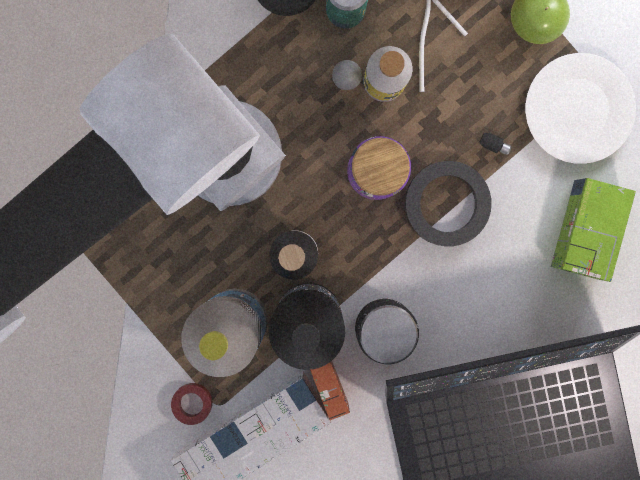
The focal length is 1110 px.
1. quick q: point 574,118 under 200 centimeters from the cam?
yes
2. Point 9,191 or the laptop at 518,416, which one's closer?
the laptop at 518,416
3. What distance separates the box at 331,391 from the camera? Use cm.
142 centimeters
4. What's the depth of point 600,389 in this frame? Use cm.
149 centimeters
5. what is distance between point 270,362 and the box at 331,391
Use cm.
12 centimeters
